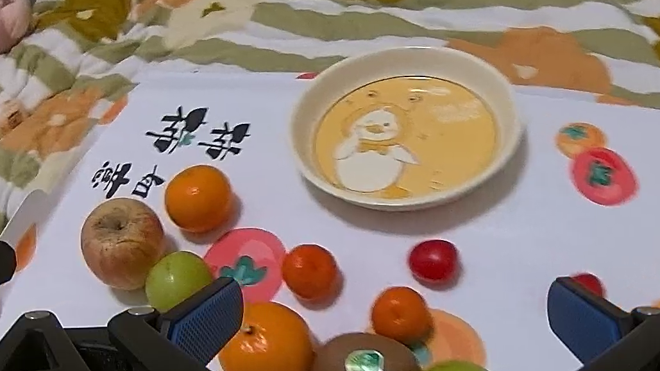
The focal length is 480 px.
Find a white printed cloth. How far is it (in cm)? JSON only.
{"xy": [512, 235], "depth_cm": 34.5}
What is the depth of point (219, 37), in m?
0.93
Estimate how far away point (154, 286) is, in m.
0.30
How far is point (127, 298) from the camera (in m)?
0.34
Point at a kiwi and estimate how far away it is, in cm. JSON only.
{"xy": [368, 370], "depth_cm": 25.2}
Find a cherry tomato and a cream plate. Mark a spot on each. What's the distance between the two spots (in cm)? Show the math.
Cherry tomato: at (432, 260), depth ~ 31.5 cm
Cream plate: at (503, 94), depth ~ 41.0 cm
Offset across the image ~ 14.5 cm
Depth offset = 41.0 - 31.5 = 9.5 cm
Distance = sqrt(offset across the image**2 + depth offset**2) = sqrt(14.5**2 + 9.5**2) = 17.3 cm
